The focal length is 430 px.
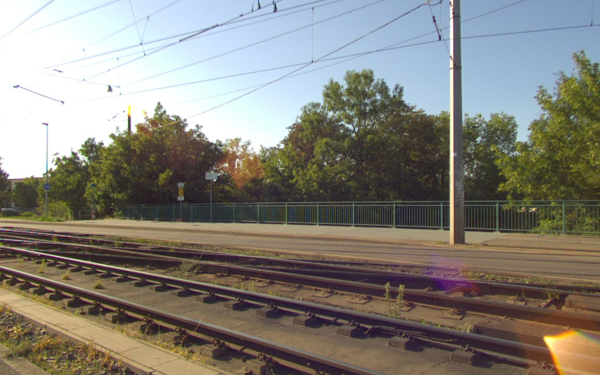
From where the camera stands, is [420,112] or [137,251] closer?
[137,251]

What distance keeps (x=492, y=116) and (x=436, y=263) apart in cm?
6156

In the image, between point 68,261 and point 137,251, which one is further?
point 137,251

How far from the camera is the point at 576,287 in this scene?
6704 millimetres

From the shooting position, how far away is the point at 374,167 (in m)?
47.5

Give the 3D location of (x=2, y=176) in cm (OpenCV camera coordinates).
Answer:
(-3480, -125, 4984)

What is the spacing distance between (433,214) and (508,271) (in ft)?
105

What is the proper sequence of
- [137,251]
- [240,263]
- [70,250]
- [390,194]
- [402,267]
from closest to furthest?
[402,267] → [240,263] → [137,251] → [70,250] → [390,194]

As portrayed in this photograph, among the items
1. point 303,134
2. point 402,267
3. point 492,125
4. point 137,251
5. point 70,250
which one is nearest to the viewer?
point 402,267

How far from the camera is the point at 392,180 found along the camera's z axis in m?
41.2

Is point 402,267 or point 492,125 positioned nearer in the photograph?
point 402,267

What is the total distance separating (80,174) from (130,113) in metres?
12.0

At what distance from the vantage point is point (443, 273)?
26.9 ft

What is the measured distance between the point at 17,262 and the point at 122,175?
2968 centimetres

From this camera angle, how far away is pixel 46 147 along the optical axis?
3869 centimetres

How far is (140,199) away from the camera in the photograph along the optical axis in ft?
126

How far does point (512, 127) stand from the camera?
206ft

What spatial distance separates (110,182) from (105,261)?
29.4 meters

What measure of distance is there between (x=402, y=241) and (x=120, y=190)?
99.4ft

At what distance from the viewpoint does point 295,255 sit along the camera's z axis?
11.0m

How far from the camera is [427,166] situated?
4442 cm

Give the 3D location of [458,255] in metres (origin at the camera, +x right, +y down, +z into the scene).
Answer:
(3.97, 1.66, 10.97)

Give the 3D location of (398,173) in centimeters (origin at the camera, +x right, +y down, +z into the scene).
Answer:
(958, -137, 4266)
